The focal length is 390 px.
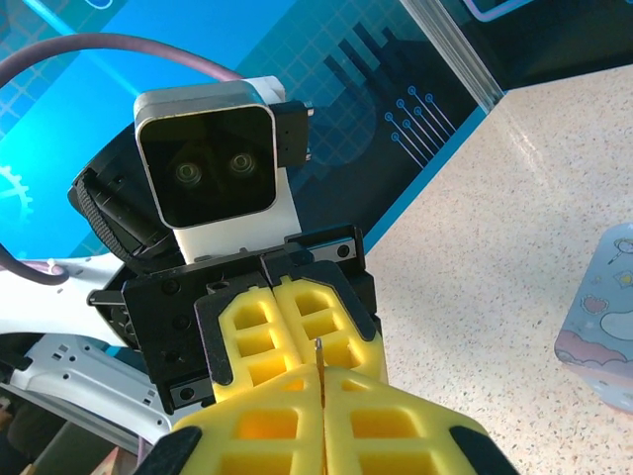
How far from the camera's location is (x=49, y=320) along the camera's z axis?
29.8 centimetres

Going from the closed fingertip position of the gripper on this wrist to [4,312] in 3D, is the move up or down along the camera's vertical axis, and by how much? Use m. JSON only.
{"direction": "down", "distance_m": 0.022}

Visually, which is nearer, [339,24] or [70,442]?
[339,24]

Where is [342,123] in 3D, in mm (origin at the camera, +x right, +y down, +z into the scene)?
(50, -238, 778)

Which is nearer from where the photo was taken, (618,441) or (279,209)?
(279,209)

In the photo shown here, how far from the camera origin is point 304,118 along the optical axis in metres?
0.133

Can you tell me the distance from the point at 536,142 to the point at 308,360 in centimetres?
61.8

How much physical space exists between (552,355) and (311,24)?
0.674m

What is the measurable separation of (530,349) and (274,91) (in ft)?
1.205

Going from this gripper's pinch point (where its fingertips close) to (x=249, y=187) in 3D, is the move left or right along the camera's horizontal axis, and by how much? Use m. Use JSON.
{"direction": "left", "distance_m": 0.026}

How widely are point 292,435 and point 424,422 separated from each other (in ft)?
0.080

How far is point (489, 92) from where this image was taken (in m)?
0.821

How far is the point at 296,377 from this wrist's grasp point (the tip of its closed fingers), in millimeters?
13

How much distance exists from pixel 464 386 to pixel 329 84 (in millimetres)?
593

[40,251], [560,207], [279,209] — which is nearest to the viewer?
[279,209]

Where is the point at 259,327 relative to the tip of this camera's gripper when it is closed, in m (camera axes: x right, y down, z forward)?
(-0.019, -0.008, 0.025)

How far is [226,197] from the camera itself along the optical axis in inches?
5.52

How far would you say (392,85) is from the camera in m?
0.789

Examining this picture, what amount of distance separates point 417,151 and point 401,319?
42.5cm

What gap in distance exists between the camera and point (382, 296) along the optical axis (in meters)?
0.625

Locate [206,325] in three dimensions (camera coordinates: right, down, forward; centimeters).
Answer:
(-3.5, 2.6, 12.0)

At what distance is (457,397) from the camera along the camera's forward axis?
1.322 ft

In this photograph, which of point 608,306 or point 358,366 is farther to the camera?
point 608,306

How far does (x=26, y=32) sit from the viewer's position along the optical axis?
615 mm

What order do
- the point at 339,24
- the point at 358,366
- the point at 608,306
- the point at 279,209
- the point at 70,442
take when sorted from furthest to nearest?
the point at 70,442 > the point at 339,24 > the point at 608,306 > the point at 279,209 > the point at 358,366

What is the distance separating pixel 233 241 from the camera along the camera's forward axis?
161 mm

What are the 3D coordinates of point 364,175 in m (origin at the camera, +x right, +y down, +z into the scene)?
(0.097, -0.138, 0.813)
